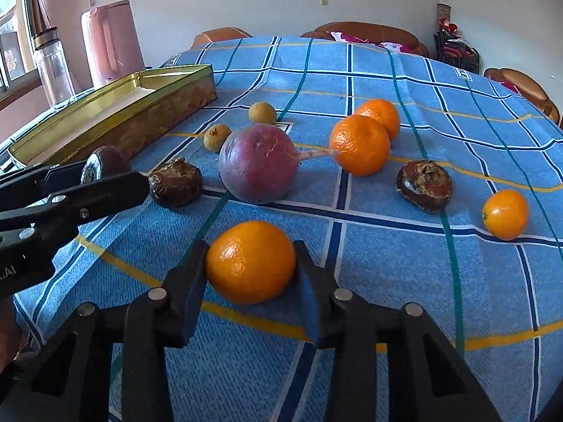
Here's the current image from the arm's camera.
I'd like to know the width of the orange fruit at 250,263. Report lengths in cm. Format: JSON
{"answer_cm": 3.8}

Which of these two is further from the camera: the small yellowish fruit at 215,137, the blue checked cloth at 232,351? Format: JSON
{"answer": "small yellowish fruit"}

Give me the range from the camera to the orange fruit at 250,263. Report lengths in cm. Format: JSON
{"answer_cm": 9.2}

